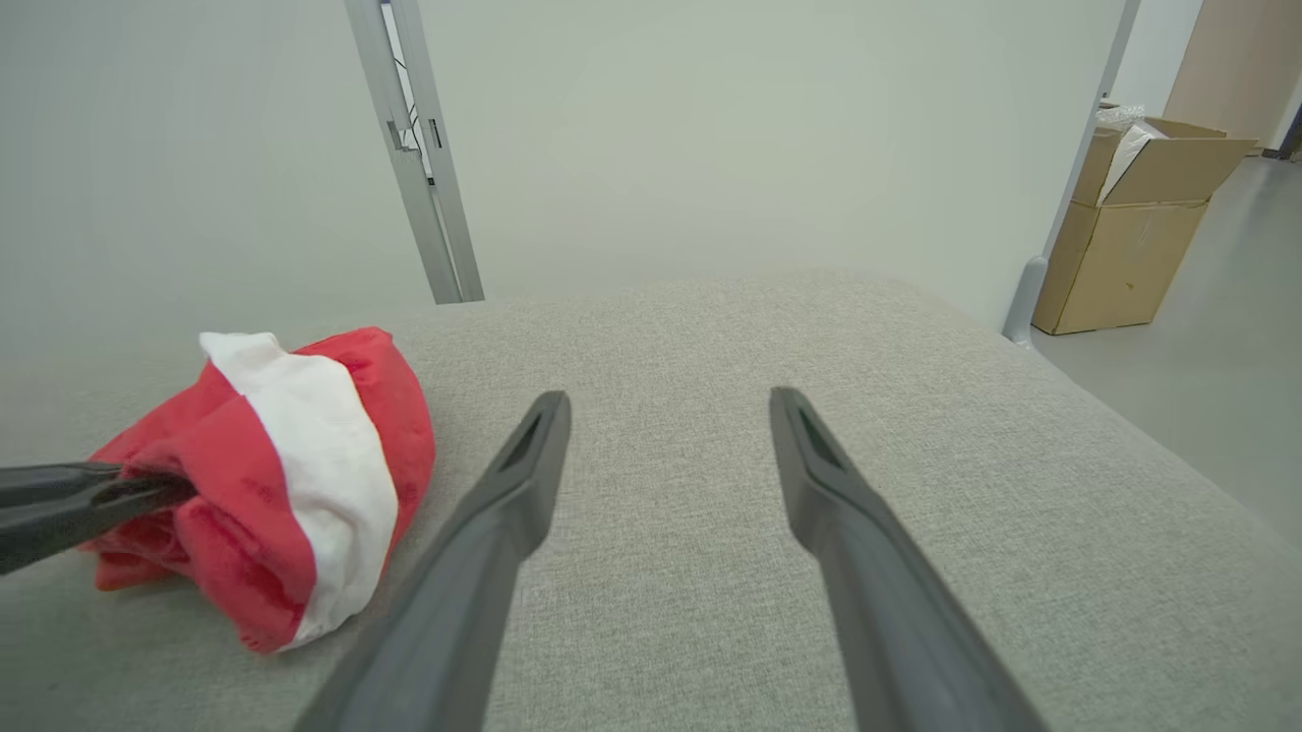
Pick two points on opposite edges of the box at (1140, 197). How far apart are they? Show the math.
True span ≈ 46.7 cm
Edge pixels: (1061, 333), (1184, 123)
Apparent span = sqrt((1184 - 1061)^2 + (333 - 123)^2) = 243 px
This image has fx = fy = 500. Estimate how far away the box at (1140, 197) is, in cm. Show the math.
Depth = focal length * true span / apparent span = 500 * 46.7 / 243 = 96.1 cm
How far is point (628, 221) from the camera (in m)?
0.748
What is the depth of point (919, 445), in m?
0.278
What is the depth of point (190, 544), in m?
0.153
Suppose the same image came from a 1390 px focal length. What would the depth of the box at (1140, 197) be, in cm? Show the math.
Depth = focal length * true span / apparent span = 1390 * 46.7 / 243 = 267.1 cm
